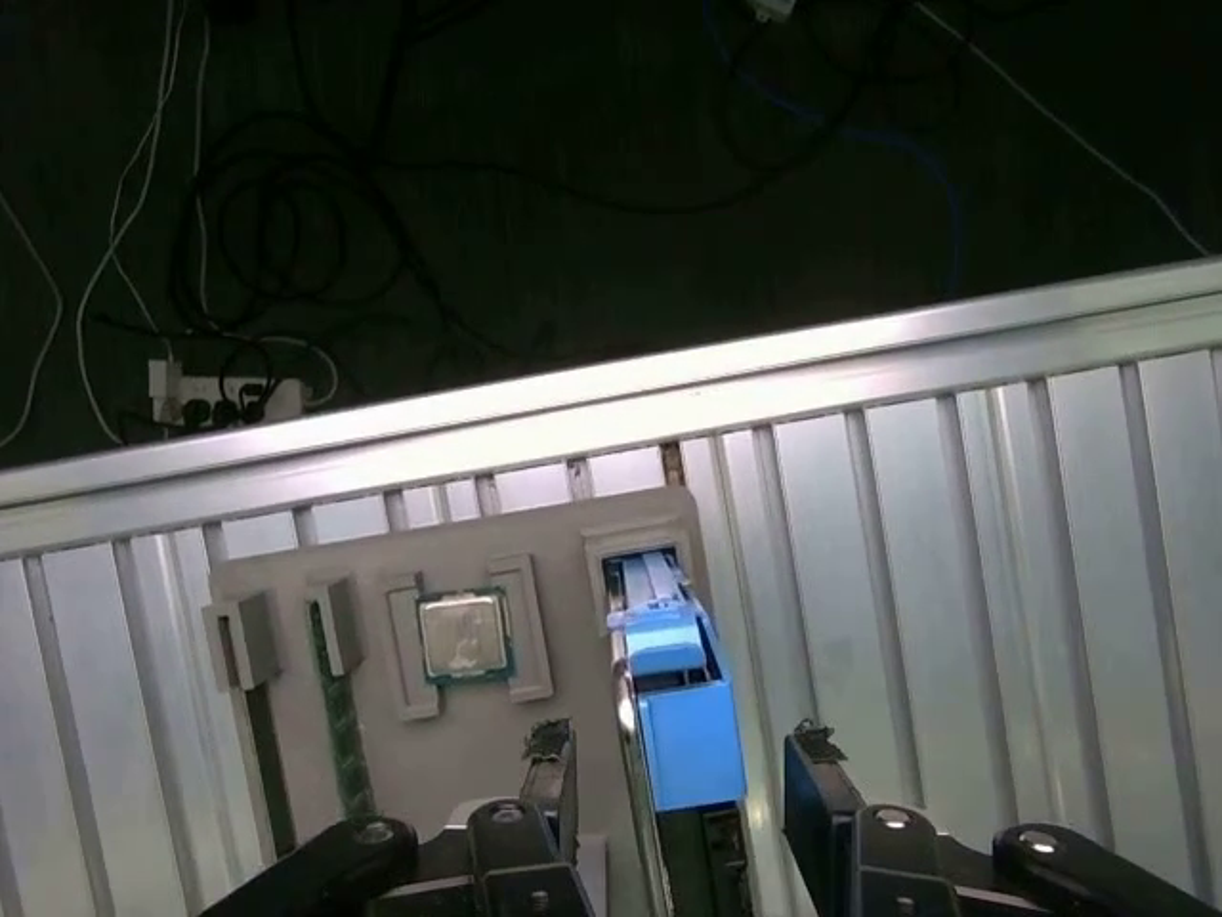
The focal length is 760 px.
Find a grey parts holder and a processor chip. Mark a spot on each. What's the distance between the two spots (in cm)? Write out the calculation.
Grey parts holder: pixel (443, 746), depth ≈ 31.7 cm
Processor chip: pixel (464, 639), depth ≈ 30.4 cm
Difference across the image ≈ 5.0 cm
Depth difference = 31.7 - 30.4 = 1.3 cm
Distance = √(difference across the image² + depth difference²) = √(5.0² + 1.3²) = 5.2 cm
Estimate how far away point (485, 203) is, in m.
1.127
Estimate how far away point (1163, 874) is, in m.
0.329
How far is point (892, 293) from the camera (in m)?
1.143
